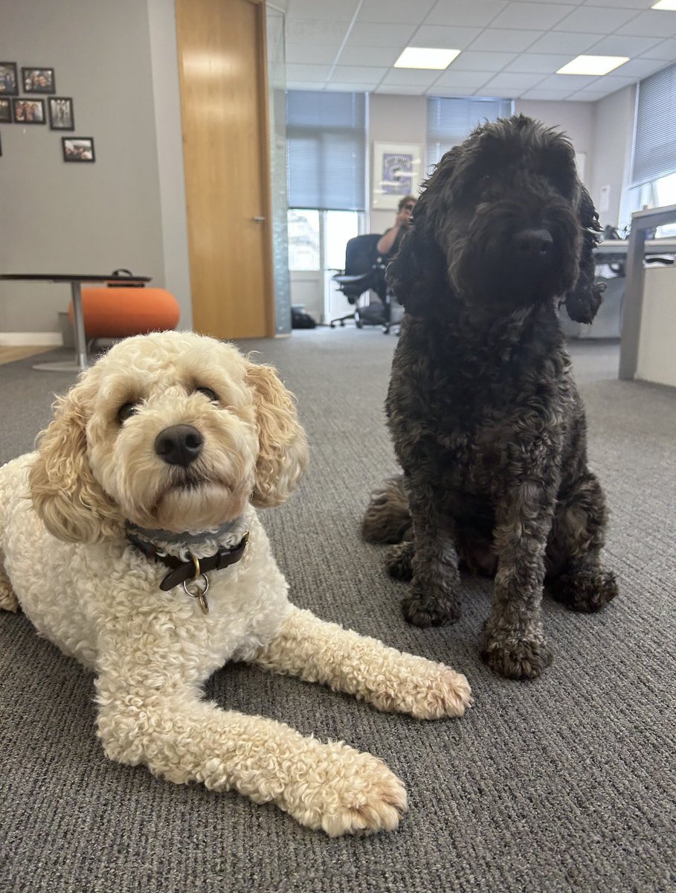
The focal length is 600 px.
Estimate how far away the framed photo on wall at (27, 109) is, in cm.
594.1
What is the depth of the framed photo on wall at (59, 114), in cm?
596.5
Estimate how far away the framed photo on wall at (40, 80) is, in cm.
588.3
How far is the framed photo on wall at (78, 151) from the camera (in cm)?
605.9
